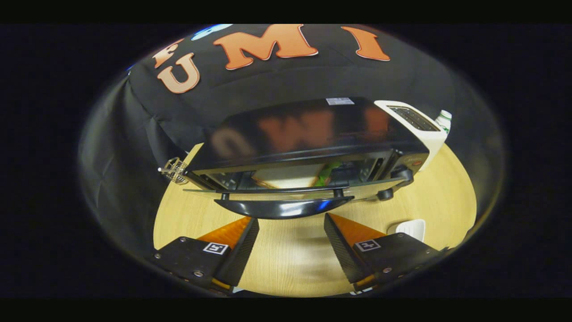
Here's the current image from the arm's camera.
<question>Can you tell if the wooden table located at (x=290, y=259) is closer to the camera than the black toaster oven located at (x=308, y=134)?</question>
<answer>Nope.</answer>
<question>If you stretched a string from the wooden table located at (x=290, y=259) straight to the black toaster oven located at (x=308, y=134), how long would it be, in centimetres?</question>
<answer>26.7 cm.</answer>
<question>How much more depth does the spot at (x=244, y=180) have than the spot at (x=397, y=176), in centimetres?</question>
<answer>18.2 cm.</answer>
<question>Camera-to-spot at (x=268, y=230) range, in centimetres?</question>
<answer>29.2 cm.</answer>
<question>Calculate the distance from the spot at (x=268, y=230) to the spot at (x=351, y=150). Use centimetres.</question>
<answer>25.4 cm.</answer>
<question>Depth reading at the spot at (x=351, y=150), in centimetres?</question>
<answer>15.9 cm.</answer>
